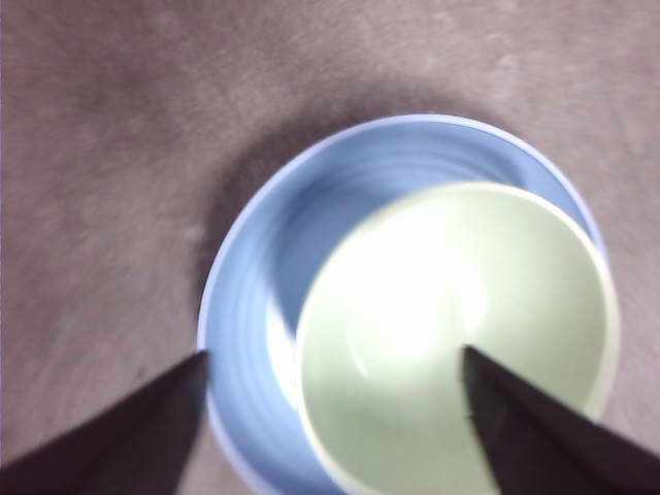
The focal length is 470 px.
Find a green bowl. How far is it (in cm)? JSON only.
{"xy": [482, 265], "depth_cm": 22.7}
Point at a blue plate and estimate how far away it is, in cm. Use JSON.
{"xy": [378, 160], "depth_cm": 21.5}
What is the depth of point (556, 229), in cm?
18.8
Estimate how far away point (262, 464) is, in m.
0.215
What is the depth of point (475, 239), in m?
0.220
